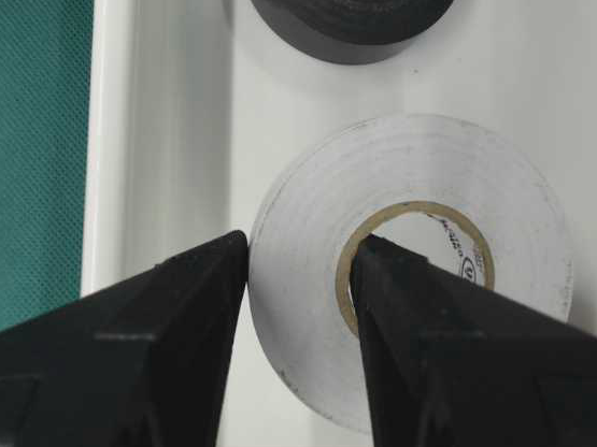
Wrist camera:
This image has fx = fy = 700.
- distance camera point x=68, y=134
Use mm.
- 204 millimetres
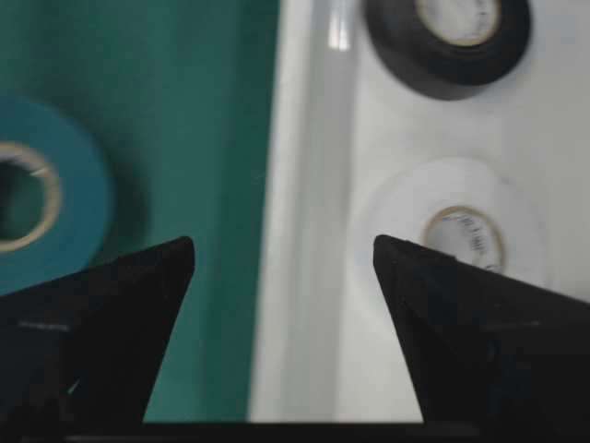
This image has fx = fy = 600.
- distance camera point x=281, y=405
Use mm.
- 187 millimetres
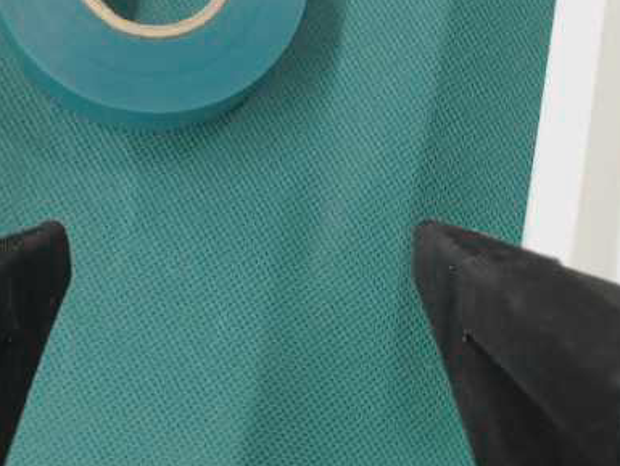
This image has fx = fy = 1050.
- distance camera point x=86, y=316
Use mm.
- 228 millimetres
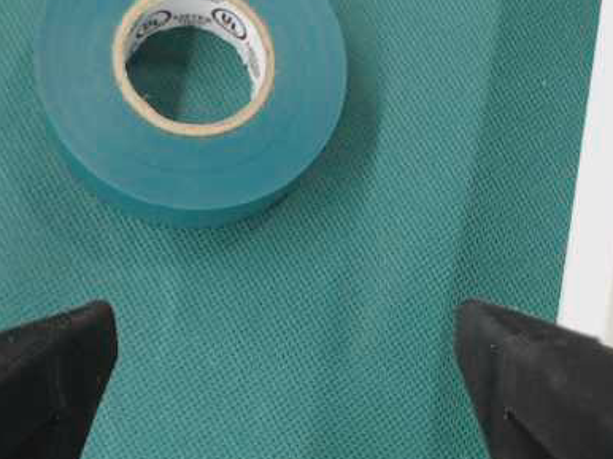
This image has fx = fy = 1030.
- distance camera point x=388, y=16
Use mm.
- 265 millimetres
